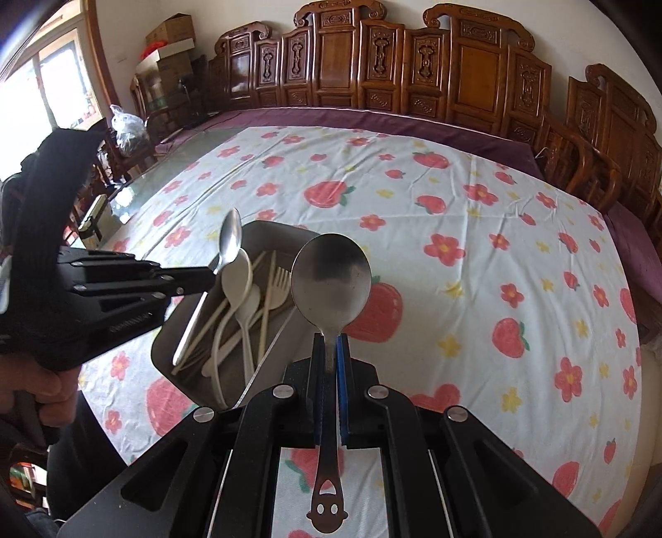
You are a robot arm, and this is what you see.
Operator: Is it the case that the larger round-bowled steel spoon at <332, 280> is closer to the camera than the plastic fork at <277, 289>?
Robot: Yes.
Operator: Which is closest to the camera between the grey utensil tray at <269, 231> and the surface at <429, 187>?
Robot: The grey utensil tray at <269, 231> sits closer.
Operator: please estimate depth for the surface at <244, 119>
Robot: The surface at <244, 119> sits about 116.6 cm away.
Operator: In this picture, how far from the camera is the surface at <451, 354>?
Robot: 22.9 cm from the camera.
